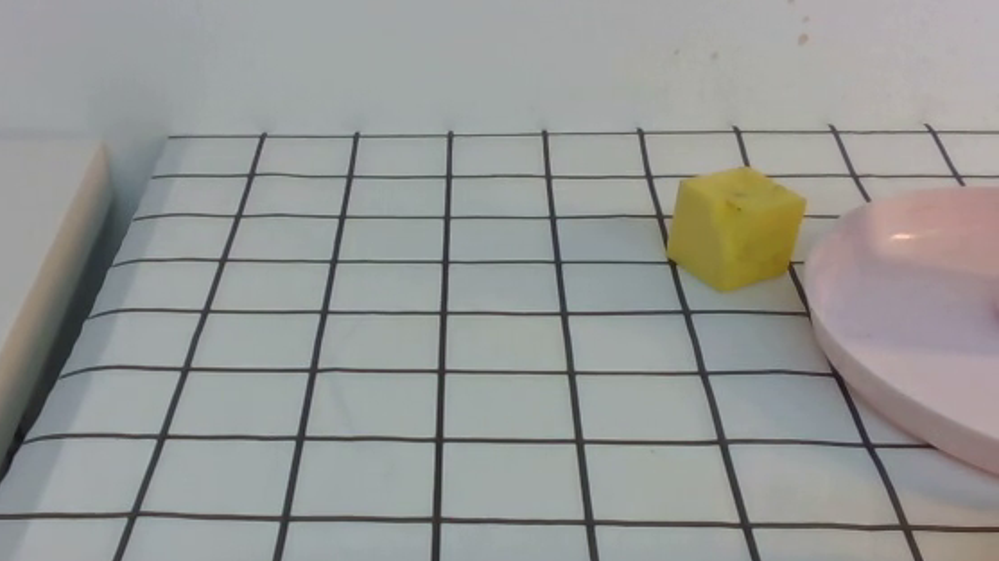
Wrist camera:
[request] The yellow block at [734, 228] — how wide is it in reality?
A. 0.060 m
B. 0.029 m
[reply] A
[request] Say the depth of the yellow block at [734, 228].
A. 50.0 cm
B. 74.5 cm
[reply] A
